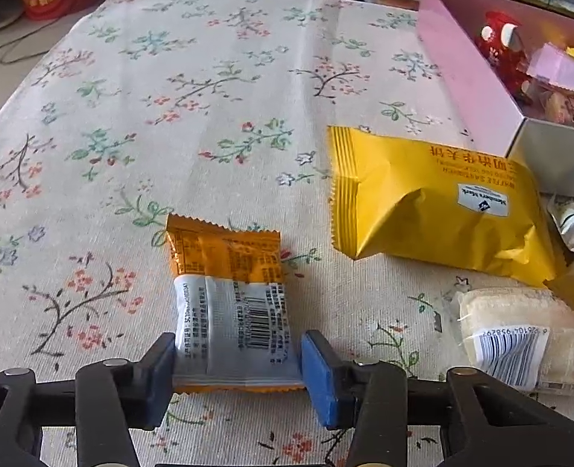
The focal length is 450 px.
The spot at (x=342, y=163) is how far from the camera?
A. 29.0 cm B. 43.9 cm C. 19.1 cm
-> C
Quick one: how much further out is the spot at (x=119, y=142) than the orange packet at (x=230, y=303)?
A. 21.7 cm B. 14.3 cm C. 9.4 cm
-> C
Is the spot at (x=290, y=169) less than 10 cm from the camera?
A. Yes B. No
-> B
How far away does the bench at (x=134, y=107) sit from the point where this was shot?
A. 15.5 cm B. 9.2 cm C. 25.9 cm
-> C
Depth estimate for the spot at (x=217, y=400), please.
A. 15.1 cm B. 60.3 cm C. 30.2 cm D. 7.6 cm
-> A
